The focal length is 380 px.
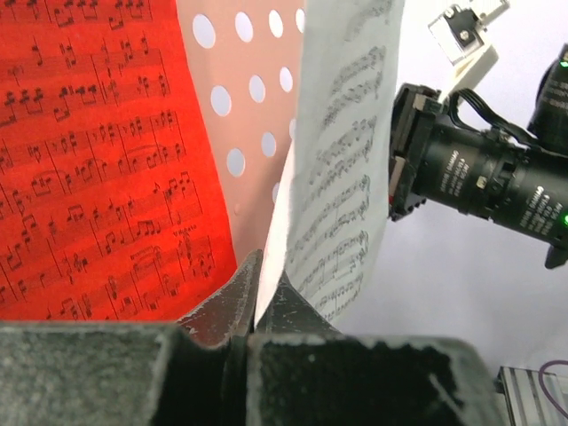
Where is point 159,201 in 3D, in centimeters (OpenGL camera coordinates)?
(-6.7, 0.6, -20.5)

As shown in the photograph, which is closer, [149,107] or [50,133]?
[50,133]

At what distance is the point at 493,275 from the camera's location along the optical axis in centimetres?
66.4

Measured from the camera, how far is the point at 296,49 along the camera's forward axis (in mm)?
317

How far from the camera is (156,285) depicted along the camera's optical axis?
0.691 ft

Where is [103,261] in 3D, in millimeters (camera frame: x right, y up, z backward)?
(-88, -24, -185)

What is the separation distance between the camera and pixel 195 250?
22.6cm

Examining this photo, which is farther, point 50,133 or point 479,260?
point 479,260

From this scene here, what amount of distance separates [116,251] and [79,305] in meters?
0.030

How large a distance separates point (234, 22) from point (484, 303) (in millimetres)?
665

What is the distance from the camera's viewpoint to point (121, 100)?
0.604 feet

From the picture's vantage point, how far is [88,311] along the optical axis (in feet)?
0.596

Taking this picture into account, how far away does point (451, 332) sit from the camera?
75.0cm

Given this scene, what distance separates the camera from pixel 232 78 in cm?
25.3

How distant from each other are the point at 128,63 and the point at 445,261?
0.631 m

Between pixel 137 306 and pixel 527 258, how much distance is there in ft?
2.118

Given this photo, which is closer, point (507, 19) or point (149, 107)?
point (149, 107)
